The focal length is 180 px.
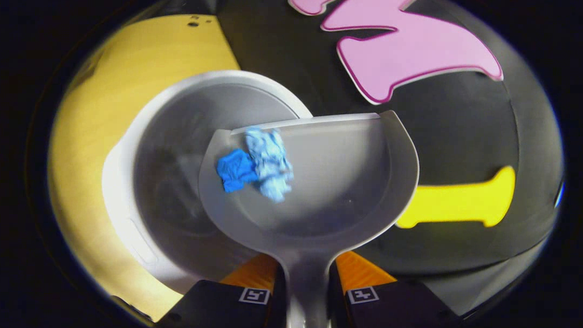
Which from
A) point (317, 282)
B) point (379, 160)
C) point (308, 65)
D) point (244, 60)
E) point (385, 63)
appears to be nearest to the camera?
point (317, 282)

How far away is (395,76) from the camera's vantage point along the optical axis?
0.713ft

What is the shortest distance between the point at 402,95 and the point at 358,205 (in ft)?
0.777

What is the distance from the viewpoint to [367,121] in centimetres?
17.1

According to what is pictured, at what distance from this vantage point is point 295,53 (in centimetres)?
30.8

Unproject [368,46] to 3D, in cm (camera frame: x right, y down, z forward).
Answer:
(12.7, -23.6, 21.1)

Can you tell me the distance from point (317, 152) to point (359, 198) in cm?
6.8

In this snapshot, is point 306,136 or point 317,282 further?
point 306,136

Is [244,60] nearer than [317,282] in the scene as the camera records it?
No

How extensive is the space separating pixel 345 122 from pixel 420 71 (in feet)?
0.635

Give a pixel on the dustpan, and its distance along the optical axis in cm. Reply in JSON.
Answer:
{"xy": [330, 188], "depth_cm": 16.6}

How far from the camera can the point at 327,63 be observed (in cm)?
28.4

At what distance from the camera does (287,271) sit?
9.1cm

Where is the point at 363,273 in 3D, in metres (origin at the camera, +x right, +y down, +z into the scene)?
(0.043, 0.077, 0.080)

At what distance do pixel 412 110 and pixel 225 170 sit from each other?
0.305 metres

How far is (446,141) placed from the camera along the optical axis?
20.7cm

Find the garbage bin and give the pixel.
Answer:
(173, 134)

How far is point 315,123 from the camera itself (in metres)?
0.177

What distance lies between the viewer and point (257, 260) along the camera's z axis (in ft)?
0.347
